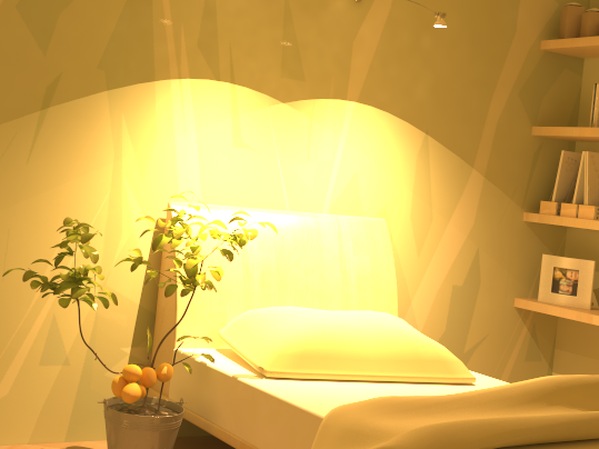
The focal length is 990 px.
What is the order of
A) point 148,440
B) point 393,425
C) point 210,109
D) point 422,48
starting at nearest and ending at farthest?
point 393,425 < point 148,440 < point 210,109 < point 422,48

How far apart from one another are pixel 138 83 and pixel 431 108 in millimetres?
1407

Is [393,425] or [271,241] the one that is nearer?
[393,425]

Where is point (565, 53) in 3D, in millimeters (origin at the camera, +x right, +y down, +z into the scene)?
(1243, -806, 4755)

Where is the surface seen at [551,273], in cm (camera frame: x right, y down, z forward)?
(114, 22, 464)

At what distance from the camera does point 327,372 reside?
3.23m

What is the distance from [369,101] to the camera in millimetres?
4142

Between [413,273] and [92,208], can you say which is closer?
[92,208]

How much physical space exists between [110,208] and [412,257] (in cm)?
145

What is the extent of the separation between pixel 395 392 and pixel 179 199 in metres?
1.09

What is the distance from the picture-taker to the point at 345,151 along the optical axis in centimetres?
409

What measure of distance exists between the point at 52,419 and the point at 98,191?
825 mm

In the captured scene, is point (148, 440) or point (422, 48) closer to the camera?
point (148, 440)

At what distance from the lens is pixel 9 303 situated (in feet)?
11.0

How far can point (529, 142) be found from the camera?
469cm

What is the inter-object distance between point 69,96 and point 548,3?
2419 mm

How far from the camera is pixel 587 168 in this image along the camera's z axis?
4.48 meters

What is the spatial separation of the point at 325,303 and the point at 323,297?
0.03 m

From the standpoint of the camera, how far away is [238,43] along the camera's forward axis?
3.76 m

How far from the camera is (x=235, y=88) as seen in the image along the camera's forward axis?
12.4ft

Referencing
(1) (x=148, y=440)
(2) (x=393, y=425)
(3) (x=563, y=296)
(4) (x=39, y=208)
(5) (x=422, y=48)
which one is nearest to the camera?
(2) (x=393, y=425)

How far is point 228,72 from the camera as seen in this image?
3743mm

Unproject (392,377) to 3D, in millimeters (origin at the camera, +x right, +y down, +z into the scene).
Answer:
(303, 501, 3330)
